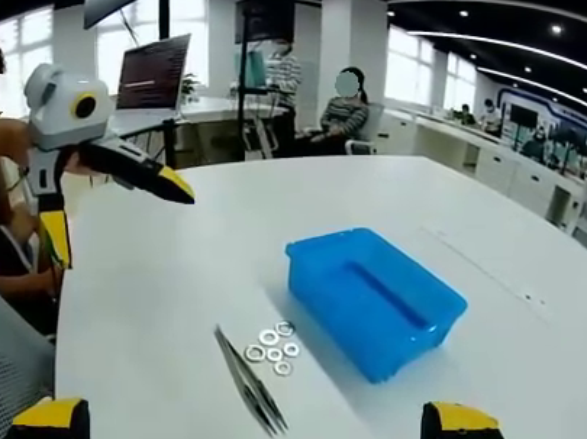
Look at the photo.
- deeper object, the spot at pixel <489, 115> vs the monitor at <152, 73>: spot at pixel <489, 115>
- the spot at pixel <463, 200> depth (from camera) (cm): 72.7
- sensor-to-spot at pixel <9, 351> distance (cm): 16.4
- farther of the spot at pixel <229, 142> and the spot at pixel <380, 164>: spot at pixel <229, 142>
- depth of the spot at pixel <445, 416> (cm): 8.1
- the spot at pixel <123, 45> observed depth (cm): 316.5
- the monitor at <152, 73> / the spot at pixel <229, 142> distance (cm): 200.8
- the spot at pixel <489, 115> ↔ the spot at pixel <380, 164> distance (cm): 511.1
